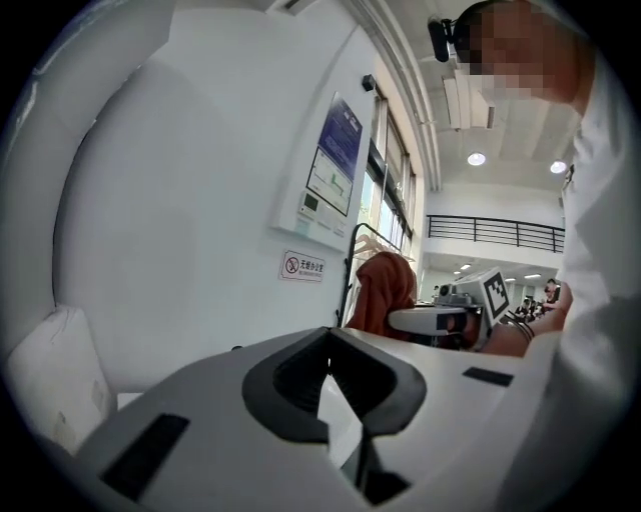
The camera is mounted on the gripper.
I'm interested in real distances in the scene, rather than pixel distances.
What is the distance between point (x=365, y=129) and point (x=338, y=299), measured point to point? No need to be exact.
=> 1.1 m.
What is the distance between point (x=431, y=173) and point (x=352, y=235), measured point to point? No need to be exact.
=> 4.9 m.
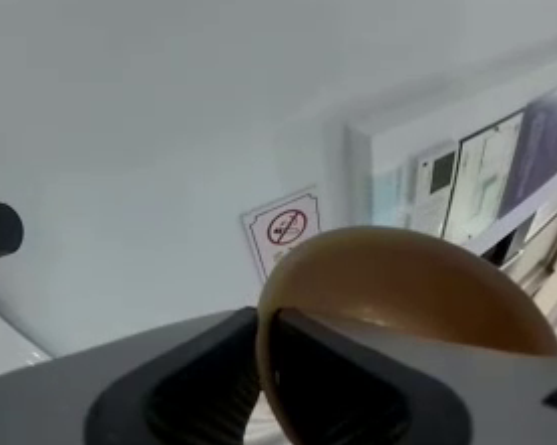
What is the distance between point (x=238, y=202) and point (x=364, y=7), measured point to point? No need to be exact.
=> 0.3 m.
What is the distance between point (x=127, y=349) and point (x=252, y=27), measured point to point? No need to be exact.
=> 0.3 m.
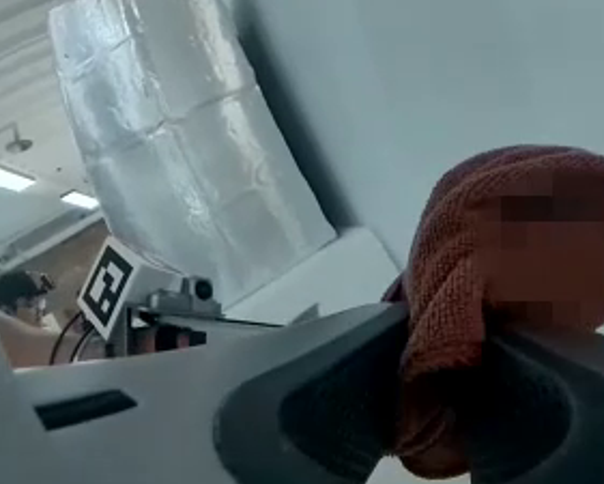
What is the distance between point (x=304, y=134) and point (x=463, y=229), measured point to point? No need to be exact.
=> 0.7 m.
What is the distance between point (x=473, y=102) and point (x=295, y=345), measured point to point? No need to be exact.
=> 0.3 m.
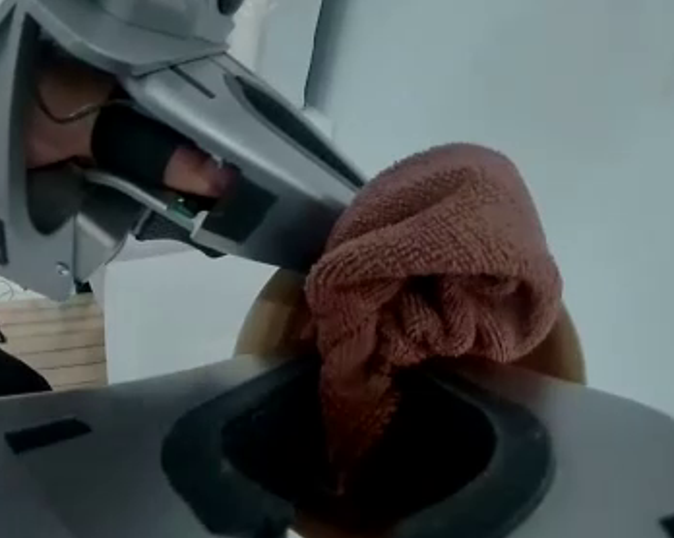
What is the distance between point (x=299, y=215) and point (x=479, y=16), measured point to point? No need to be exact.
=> 0.4 m.
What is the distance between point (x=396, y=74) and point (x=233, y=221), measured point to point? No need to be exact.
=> 0.4 m.
